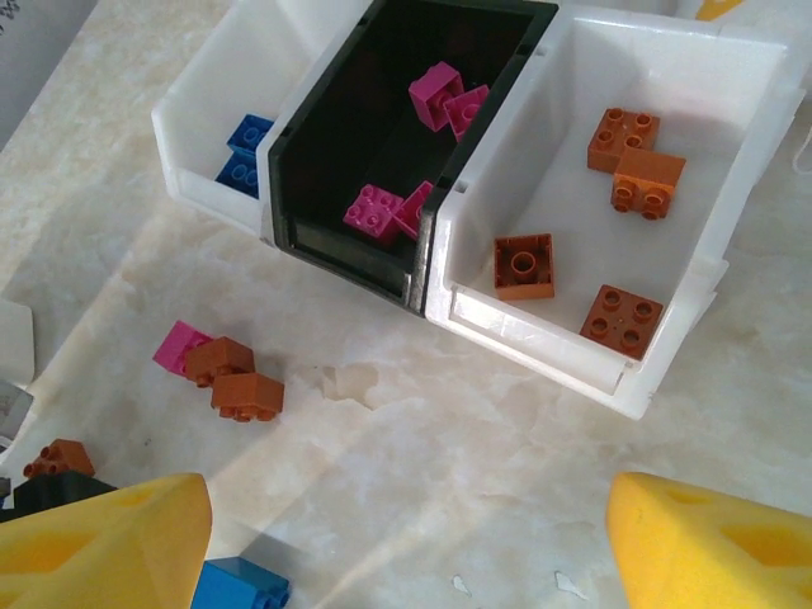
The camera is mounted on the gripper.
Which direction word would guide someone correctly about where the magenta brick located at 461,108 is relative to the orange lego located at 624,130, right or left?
left
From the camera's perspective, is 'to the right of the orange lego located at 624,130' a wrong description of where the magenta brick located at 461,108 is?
yes
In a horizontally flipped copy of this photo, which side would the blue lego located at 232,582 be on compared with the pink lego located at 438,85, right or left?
right
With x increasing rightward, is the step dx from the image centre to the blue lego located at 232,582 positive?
no
